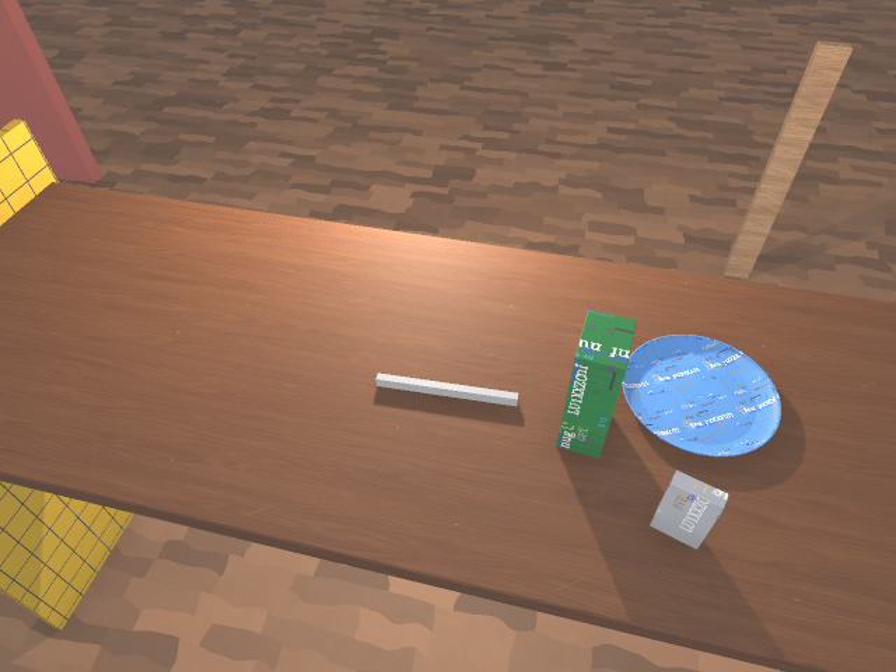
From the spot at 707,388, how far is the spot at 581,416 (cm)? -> 22.4 centimetres
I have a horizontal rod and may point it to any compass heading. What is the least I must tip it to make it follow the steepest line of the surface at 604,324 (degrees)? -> 0 deg
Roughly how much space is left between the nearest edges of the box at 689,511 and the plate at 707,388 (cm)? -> 8.8 centimetres
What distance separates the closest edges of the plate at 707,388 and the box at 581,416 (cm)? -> 2.1 centimetres
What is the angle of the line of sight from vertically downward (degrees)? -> 43 deg
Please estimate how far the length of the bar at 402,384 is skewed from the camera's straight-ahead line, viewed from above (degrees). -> 78 deg
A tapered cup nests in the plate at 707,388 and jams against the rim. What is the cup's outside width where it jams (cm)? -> 19.4 centimetres
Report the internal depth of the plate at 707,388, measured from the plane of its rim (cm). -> 1.4 centimetres
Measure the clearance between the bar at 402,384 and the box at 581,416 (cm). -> 6.2 centimetres
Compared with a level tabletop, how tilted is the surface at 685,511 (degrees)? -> 90 deg
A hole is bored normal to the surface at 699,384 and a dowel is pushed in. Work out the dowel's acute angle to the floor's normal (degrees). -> 0 deg
